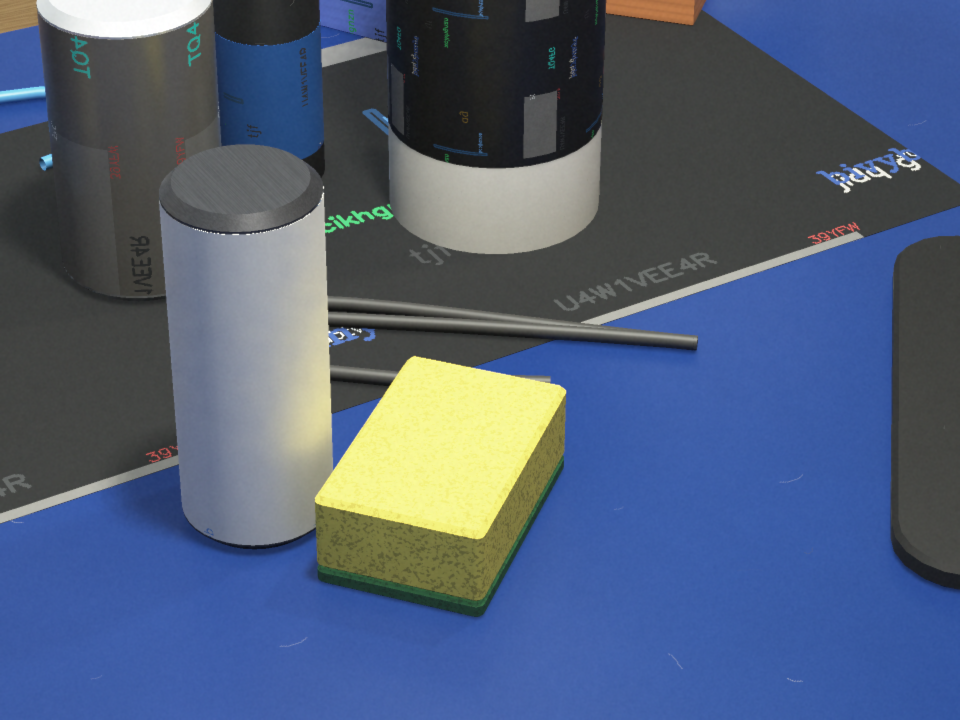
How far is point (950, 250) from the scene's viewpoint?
1.034 meters

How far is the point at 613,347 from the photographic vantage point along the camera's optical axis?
0.993 m

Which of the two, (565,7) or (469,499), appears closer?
(469,499)

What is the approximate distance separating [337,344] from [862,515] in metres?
0.217

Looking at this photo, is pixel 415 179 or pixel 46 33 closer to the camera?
pixel 46 33

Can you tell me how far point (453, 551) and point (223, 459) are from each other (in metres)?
0.084

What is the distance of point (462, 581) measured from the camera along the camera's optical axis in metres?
0.851

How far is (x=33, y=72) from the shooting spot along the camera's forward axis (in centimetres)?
117.8

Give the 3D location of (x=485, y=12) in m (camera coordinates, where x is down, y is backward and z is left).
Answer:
(-0.133, -0.988, -0.002)

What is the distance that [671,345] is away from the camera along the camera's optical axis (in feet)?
3.246

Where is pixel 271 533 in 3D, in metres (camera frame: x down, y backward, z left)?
(0.059, -0.881, 0.071)

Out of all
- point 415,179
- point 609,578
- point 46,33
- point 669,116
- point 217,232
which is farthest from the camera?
point 669,116

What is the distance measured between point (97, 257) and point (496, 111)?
16.6 centimetres

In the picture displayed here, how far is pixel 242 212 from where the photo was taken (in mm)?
815

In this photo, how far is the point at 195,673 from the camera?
83.5 cm

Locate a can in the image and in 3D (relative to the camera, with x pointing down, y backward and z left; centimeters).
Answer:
(248, 342), at (-0.6, -83.6, 7.5)

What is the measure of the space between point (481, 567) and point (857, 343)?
221mm

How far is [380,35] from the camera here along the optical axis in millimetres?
1201
